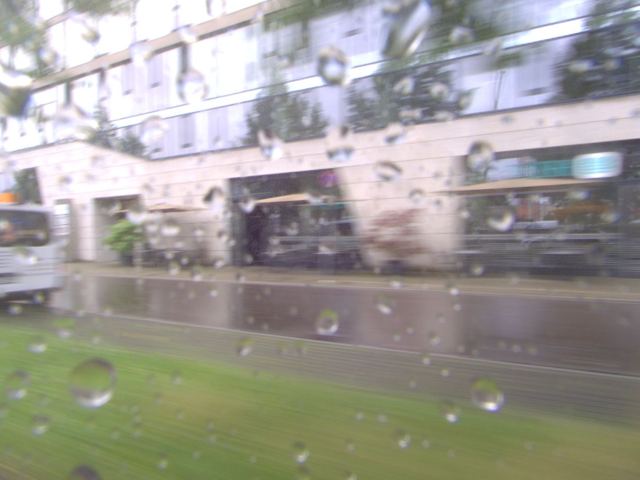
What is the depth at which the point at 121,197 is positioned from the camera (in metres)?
24.8

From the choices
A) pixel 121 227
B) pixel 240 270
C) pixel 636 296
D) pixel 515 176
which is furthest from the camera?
pixel 121 227

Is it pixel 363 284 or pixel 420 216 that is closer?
pixel 363 284

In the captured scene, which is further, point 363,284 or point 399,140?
point 399,140

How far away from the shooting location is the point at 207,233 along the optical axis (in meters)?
20.8

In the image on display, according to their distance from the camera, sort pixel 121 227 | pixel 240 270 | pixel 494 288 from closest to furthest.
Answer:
pixel 494 288 → pixel 240 270 → pixel 121 227

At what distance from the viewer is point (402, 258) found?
1647 centimetres

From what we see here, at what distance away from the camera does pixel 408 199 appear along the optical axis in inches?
641

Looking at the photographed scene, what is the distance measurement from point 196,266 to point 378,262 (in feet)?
27.8

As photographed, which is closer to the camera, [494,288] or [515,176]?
[494,288]

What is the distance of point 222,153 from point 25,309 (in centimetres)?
1159

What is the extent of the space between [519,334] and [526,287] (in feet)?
17.3

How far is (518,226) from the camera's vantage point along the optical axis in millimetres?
13393

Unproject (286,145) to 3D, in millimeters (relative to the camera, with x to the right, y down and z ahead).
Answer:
(-1382, -3675, 18661)

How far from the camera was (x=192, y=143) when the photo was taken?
2154 cm

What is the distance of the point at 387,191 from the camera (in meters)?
16.6

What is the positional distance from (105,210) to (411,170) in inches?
700

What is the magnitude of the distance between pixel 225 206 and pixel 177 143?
15.4ft

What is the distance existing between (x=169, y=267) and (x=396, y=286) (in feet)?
38.6

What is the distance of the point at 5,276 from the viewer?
9.46 meters

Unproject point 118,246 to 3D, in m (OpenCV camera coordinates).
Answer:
(-9.67, 0.30, 21.74)

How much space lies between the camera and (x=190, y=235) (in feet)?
70.1

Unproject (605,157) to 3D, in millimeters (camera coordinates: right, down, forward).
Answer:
(8011, -2220, 13574)
